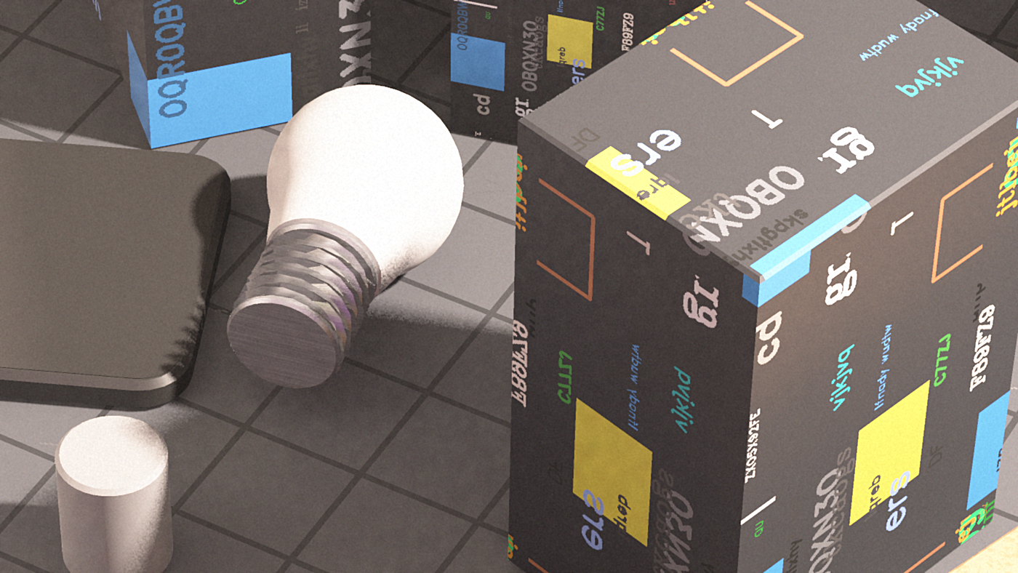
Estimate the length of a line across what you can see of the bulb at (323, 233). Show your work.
Physical span: about 3.6 cm
Endpoints: (269, 219), (424, 260)
Apparent span = sqrt((424 - 269)^2 + (260 - 219)^2) = 160 px
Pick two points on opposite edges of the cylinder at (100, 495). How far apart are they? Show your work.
Physical span: about 2.2 cm
Endpoints: (58, 498), (169, 492)
Apparent span = sqrt((169 - 58)^2 + (498 - 492)^2) = 111 px
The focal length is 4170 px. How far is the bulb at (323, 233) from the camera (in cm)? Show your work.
Depth = focal length * physical span / apparent span = 4170 * 3.6 / 160 = 93.8 cm
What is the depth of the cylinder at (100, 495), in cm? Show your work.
Depth = focal length * physical span / apparent span = 4170 * 2.2 / 111 = 82.6 cm
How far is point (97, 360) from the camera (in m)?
0.881
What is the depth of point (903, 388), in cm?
80.0
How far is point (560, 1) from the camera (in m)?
0.913
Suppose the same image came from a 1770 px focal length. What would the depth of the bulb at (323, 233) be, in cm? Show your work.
Depth = focal length * physical span / apparent span = 1770 * 3.6 / 160 = 39.8 cm
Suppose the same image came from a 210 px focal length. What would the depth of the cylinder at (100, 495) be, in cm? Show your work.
Depth = focal length * physical span / apparent span = 210 * 2.2 / 111 = 4.2 cm
